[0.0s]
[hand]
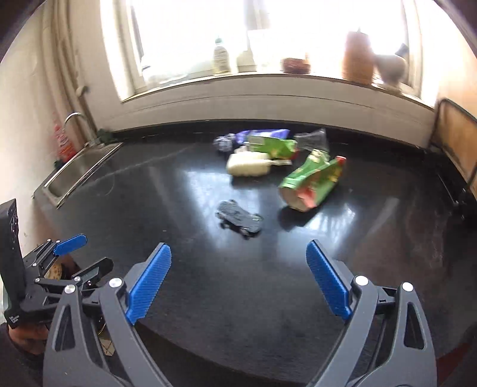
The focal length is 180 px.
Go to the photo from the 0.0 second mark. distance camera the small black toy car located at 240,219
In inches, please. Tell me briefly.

10.9 inches, roughly.

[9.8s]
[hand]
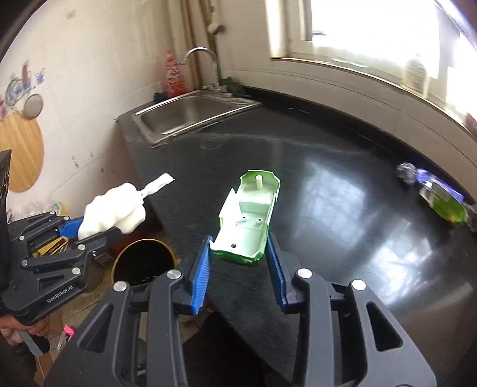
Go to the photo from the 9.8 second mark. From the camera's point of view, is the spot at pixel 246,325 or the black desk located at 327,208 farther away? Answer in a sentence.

The black desk located at 327,208 is more distant.

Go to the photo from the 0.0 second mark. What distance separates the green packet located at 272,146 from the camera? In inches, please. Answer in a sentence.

The green packet located at 272,146 sits about 13.8 inches away.

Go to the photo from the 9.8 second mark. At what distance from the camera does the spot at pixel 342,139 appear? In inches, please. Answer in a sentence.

It's 15.4 inches away.

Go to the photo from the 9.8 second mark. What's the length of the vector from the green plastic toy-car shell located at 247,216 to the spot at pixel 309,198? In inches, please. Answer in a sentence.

I'd say 6.8 inches.

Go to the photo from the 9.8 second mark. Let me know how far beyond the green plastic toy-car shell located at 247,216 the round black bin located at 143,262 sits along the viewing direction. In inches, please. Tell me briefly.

Around 17.9 inches, I think.

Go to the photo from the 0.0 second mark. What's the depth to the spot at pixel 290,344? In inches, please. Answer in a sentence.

I'd say 5.7 inches.

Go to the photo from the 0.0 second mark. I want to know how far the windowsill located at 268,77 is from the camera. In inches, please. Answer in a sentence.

It's about 15.6 inches away.

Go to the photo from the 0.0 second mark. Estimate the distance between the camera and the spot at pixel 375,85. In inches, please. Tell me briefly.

Maybe 12.3 inches.

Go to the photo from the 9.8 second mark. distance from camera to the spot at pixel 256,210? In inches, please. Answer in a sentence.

I'd say 5.2 inches.

